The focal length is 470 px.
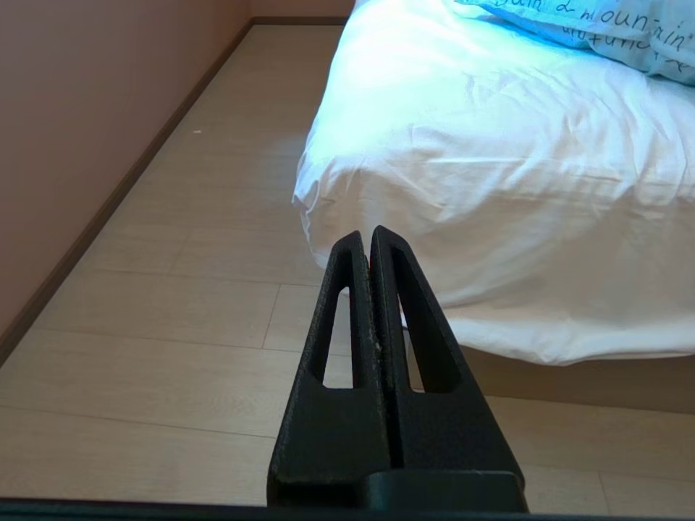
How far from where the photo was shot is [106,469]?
828 millimetres

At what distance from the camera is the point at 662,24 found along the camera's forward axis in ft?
1.933

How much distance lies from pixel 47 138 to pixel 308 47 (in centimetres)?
153.3

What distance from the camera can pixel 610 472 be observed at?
82.4 centimetres

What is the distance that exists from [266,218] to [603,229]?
0.962m

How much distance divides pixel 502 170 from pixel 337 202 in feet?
0.645

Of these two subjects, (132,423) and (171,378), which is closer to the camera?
(132,423)

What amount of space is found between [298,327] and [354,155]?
0.583 metres

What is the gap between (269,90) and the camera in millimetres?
1978

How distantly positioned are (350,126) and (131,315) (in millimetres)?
781

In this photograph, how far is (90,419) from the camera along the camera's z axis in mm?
897

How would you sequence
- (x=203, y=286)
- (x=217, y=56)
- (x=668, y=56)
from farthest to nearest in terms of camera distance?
(x=217, y=56) → (x=203, y=286) → (x=668, y=56)

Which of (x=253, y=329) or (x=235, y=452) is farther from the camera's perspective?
(x=253, y=329)

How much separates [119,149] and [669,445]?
5.112ft

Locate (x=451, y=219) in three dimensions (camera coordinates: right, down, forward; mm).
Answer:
(124, -49, 573)

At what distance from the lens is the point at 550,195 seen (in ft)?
1.785

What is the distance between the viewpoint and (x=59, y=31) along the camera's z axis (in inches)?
44.73

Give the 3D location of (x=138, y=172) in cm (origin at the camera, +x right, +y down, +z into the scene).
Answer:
(-68.9, -28.9, 150.5)

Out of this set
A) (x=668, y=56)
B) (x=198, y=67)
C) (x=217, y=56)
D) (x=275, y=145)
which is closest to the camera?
(x=668, y=56)

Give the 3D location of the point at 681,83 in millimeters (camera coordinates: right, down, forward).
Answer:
(425, -226, 616)

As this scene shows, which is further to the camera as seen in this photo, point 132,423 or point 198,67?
point 198,67

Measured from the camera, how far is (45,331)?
1.054 metres

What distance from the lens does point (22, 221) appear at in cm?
104.2
